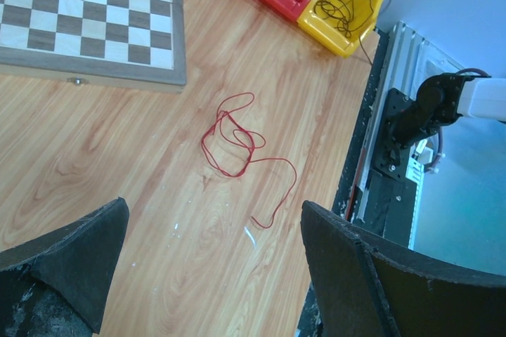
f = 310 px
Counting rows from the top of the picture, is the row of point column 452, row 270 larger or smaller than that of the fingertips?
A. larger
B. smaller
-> A. larger
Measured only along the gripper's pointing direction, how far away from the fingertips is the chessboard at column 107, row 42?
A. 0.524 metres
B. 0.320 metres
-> B. 0.320 metres
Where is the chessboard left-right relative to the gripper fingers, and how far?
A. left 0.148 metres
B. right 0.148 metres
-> A. left 0.148 metres
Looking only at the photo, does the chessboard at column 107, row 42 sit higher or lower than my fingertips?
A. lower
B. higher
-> B. higher
